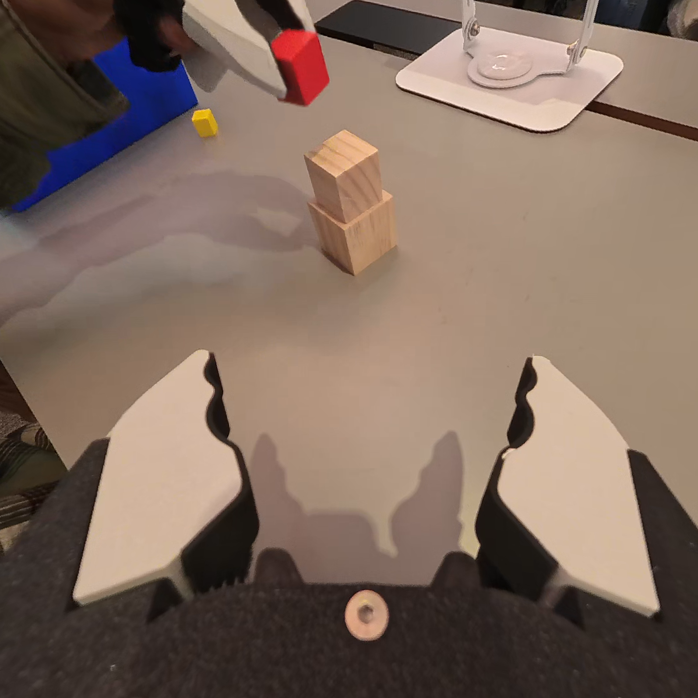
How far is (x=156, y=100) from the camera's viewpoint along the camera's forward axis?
485mm

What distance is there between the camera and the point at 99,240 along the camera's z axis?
40.5 cm

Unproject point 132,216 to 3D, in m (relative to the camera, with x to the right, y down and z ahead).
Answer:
(-0.236, -0.144, 0.417)

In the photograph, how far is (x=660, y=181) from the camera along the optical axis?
1.020ft

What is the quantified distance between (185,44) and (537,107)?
13.89 inches

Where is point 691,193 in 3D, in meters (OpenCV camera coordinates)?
(0.299, -0.134, 0.298)

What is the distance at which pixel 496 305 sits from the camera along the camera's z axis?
10.86 inches

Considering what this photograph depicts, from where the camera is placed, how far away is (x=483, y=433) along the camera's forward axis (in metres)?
0.227

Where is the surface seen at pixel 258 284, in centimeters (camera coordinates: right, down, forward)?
(-8.0, -5.7, 33.2)

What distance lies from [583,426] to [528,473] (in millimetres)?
25

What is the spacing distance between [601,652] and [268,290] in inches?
12.44

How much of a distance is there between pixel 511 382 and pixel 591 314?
0.281ft

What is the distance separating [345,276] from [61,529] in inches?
10.86

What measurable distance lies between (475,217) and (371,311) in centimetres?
13.8

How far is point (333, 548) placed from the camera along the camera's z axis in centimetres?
20.9

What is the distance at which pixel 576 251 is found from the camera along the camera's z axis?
0.949 ft

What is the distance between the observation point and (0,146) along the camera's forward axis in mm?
270

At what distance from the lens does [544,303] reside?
269 millimetres
